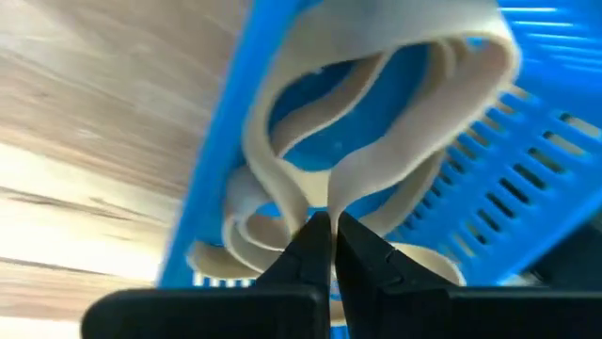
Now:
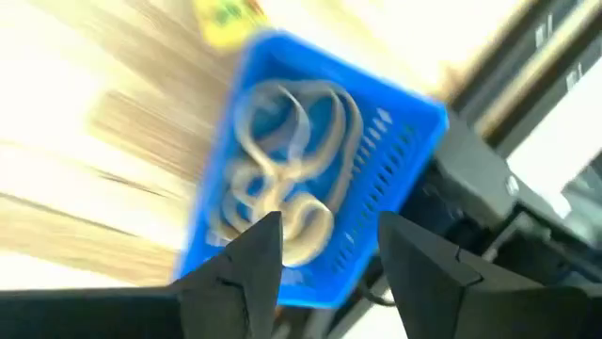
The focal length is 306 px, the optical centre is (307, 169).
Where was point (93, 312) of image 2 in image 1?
on the gripper
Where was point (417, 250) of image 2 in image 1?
on the gripper
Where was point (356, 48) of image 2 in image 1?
out of view
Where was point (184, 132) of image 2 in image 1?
[152, 122]
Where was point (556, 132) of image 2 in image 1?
out of view
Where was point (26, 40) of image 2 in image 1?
out of view
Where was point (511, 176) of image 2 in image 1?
out of view
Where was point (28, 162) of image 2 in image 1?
out of view
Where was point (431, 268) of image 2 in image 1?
on the gripper
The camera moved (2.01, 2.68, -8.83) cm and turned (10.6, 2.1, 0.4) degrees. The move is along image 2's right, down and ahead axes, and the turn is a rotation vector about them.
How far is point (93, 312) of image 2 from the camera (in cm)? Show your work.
Match in image 1: it moves with the camera, so can't triangulate
Estimated depth ≈ 3.5 cm
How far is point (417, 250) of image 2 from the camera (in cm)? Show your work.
Match in image 1: it moves with the camera, so can't triangulate
Estimated depth ≈ 7.7 cm
